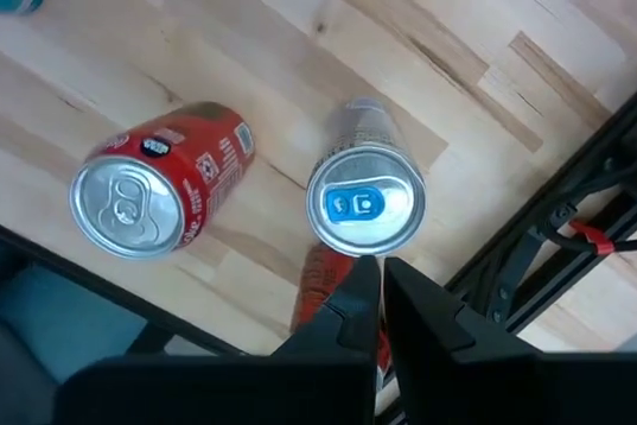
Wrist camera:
The gripper's remaining advance to be level with the slim can located at (327, 265) is 15.1 centimeters.
Seen from the wrist camera, the slim can located at (327, 265) is offset from the fingertips by 2.7 centimeters left.
